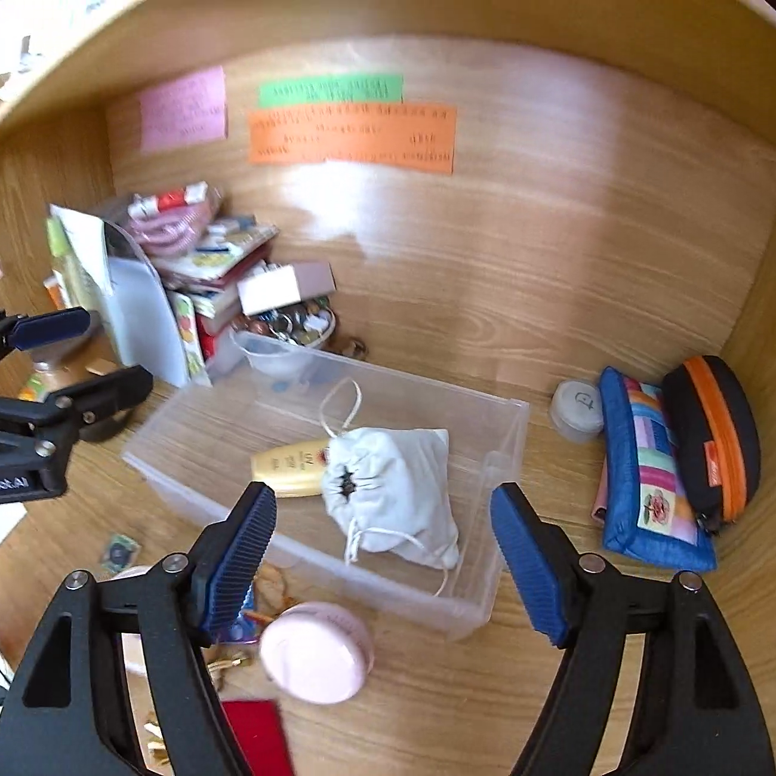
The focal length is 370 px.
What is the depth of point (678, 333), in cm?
27.7
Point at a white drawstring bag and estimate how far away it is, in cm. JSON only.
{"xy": [385, 494], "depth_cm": 22.8}
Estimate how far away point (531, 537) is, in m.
0.08
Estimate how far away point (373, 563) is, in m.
0.24
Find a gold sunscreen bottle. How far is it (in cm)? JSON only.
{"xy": [292, 470], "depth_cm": 26.9}
